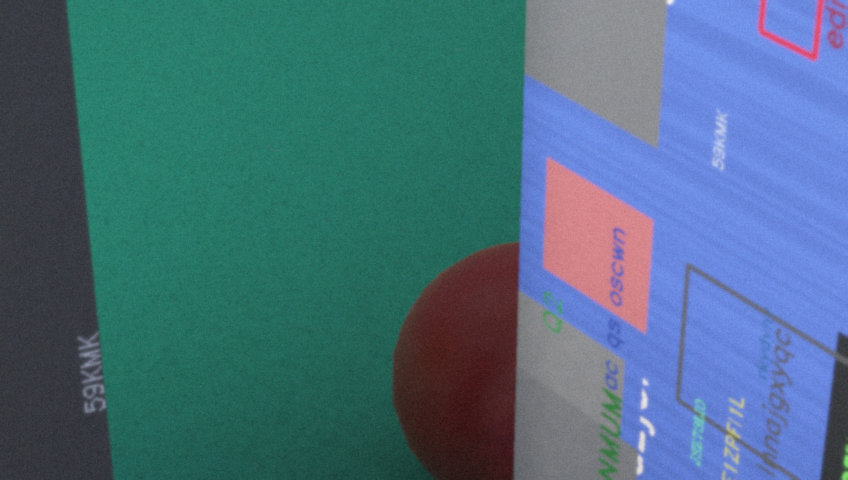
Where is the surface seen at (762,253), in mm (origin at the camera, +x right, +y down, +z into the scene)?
(50, 2, 328)

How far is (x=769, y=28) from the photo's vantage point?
0.310 metres

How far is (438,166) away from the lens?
597 mm

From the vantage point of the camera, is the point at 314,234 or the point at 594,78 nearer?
the point at 594,78

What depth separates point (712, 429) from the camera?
35.3cm

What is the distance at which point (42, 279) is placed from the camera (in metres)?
0.327

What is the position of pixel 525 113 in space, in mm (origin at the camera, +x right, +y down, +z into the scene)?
(17, -21, 363)

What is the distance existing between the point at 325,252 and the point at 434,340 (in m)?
0.116

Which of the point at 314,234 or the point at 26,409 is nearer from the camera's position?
the point at 26,409

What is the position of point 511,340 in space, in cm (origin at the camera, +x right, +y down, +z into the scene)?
(1.8, 2.0, 44.2)

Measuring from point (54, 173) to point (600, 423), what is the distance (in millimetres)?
110

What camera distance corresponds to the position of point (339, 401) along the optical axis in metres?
0.509

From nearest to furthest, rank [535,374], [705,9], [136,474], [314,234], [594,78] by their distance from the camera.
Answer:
[705,9]
[594,78]
[535,374]
[136,474]
[314,234]

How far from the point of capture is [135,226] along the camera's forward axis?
57.2 cm

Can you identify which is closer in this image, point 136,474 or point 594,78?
point 594,78

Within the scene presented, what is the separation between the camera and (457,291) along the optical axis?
45.5cm

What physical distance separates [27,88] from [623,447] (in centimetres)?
12.4

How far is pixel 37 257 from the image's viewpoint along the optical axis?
325 mm

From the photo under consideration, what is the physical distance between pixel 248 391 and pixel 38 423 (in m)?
0.173

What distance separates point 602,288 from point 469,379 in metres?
0.085

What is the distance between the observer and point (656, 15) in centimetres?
32.9

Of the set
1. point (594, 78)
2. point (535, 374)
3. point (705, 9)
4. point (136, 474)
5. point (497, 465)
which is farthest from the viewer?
point (136, 474)

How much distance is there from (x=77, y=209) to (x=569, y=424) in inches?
4.10
